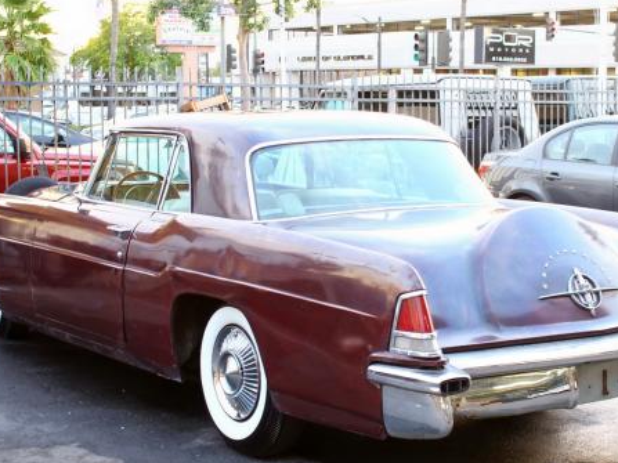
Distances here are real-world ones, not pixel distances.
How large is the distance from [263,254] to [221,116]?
128 centimetres

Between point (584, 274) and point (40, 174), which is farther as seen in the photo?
point (40, 174)

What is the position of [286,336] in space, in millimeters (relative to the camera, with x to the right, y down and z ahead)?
(-86, 411, 4348)

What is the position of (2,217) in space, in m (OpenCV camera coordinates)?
(-1.84, -0.08, 6.76)

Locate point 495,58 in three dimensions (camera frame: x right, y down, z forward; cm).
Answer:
(528, -489, 3122)

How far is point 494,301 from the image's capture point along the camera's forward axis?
4178mm

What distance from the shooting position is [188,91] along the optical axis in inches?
481

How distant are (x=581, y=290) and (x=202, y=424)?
2.04 m

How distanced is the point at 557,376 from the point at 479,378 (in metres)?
0.35

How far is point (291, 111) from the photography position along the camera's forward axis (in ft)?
19.0

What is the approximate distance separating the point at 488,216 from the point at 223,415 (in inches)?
58.4

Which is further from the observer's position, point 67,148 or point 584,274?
point 67,148

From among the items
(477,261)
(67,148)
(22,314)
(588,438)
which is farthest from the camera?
(67,148)

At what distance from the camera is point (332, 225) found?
15.6ft

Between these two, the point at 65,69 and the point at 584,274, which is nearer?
the point at 584,274

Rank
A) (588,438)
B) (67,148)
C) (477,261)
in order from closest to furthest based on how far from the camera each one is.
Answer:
(477,261)
(588,438)
(67,148)

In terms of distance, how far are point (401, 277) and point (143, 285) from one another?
1.73 meters

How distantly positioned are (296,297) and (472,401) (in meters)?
0.80

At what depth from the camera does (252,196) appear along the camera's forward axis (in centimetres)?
501

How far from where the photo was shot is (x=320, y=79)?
14.7 meters

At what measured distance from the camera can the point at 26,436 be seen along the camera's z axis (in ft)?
17.2

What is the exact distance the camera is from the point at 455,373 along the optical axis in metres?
3.82

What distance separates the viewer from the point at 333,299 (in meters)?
4.12
